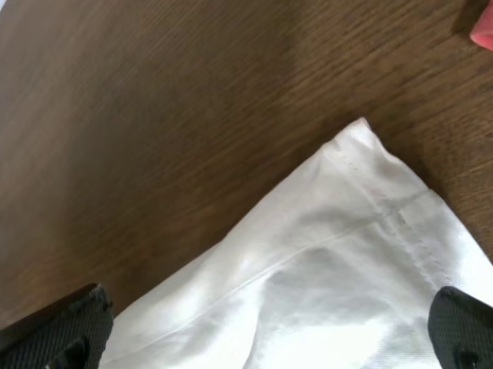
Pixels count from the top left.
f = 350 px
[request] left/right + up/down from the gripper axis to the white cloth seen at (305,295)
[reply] 1.5 cm right and 3.7 cm down.
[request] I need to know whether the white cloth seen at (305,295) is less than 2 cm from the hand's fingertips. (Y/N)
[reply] N.
